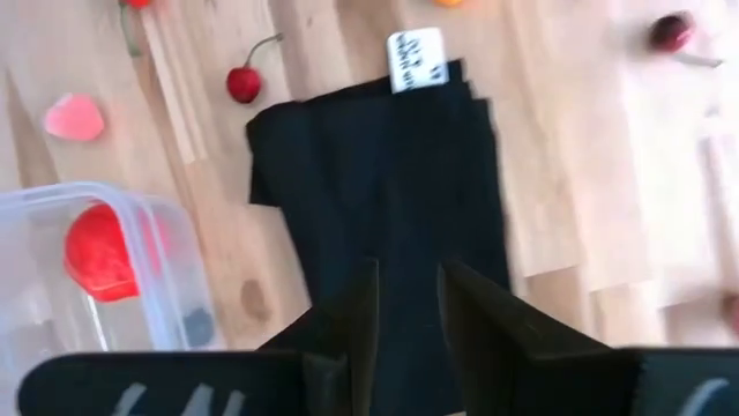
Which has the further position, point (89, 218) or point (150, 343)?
point (150, 343)

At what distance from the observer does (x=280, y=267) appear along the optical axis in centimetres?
27.2

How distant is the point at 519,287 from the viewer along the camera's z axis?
0.269 meters

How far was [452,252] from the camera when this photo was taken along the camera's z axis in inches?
10.22

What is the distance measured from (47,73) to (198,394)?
1.093 feet

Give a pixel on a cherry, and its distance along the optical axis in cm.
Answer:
(244,82), 24.6 cm

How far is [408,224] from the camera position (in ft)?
0.845

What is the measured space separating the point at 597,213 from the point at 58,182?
1.273 feet

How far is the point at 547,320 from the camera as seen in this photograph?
68 mm

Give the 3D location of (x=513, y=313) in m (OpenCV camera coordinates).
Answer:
(0.026, 0.020, 0.070)

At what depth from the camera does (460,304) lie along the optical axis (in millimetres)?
84

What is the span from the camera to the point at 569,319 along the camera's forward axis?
0.271m

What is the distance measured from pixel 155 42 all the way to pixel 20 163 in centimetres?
13.5

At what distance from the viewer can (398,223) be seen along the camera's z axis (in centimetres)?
25.7

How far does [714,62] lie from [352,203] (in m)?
0.258

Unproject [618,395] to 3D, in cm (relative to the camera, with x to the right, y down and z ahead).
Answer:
(2.4, 1.9, 3.8)

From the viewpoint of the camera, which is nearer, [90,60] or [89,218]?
[89,218]

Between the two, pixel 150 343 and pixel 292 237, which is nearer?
pixel 292 237
